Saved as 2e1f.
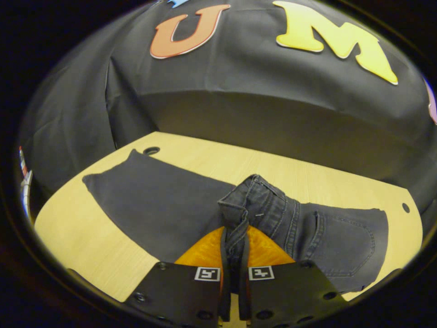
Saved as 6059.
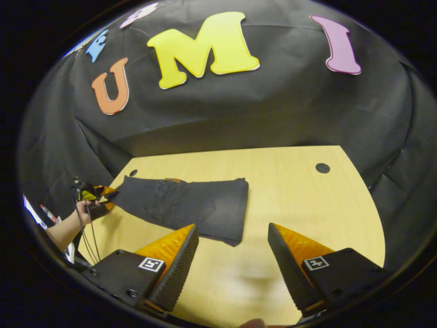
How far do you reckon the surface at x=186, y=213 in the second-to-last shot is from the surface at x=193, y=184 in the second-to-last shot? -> Close to 76 mm.
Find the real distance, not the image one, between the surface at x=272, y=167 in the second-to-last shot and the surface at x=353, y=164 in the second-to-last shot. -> They're about 259 mm apart.
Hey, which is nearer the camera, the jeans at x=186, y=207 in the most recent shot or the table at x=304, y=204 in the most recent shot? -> Looks like the table.
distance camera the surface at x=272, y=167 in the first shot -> The surface at x=272, y=167 in the first shot sits about 342 mm away.
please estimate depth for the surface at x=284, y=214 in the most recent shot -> Approximately 339 mm.
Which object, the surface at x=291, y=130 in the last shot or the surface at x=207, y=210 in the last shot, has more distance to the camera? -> The surface at x=291, y=130 in the last shot.
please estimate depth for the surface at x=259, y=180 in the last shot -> The depth is 463 mm.
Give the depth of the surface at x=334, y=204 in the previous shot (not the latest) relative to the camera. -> About 222 mm from the camera.
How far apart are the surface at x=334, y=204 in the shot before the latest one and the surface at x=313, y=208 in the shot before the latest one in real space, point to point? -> Close to 81 mm.
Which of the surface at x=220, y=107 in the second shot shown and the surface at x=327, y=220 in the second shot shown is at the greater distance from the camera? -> It would be the surface at x=220, y=107 in the second shot shown.
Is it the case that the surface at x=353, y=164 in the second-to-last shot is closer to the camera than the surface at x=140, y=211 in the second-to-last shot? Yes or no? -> No
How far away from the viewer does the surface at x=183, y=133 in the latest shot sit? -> Approximately 562 mm.
